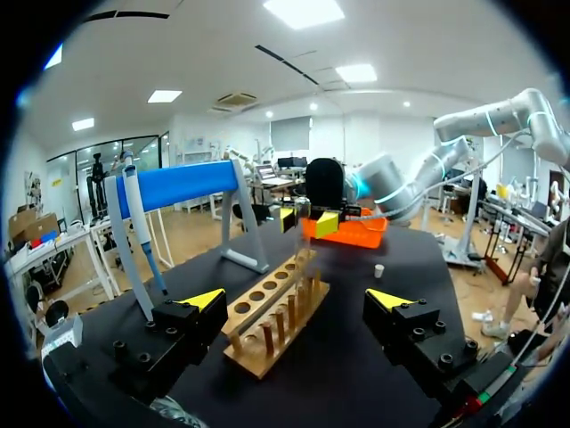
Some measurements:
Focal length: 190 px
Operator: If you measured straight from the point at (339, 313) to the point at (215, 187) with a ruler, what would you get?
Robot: About 342 millimetres.
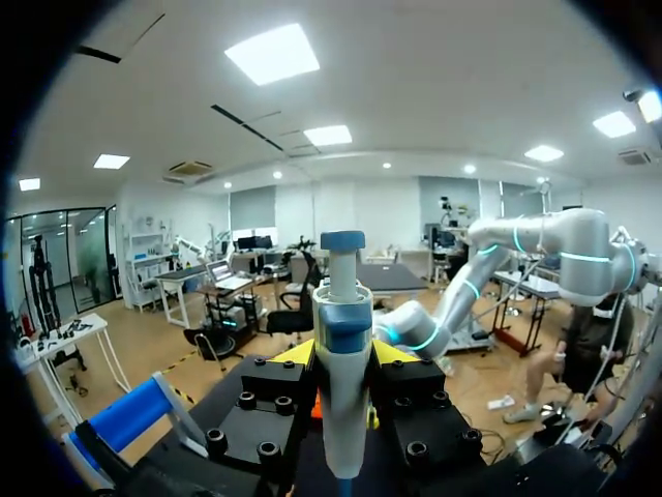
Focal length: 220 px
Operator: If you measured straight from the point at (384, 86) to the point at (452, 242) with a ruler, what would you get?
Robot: About 4061 millimetres.
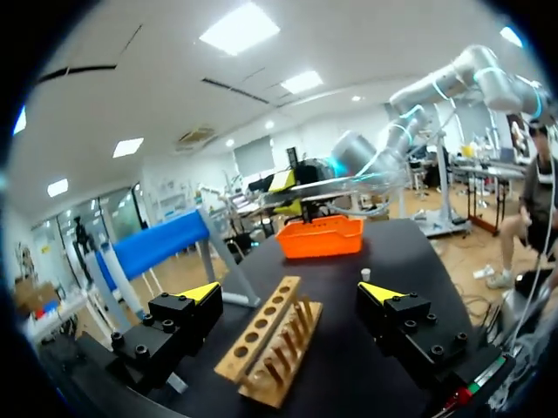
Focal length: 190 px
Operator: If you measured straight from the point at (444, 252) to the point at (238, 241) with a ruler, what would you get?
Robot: About 1961 millimetres.
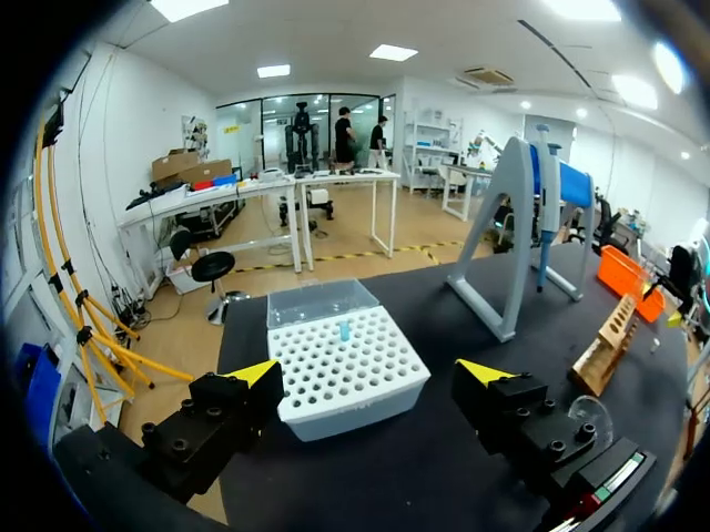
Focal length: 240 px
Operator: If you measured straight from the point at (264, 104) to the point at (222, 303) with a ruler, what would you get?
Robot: About 4979 millimetres.
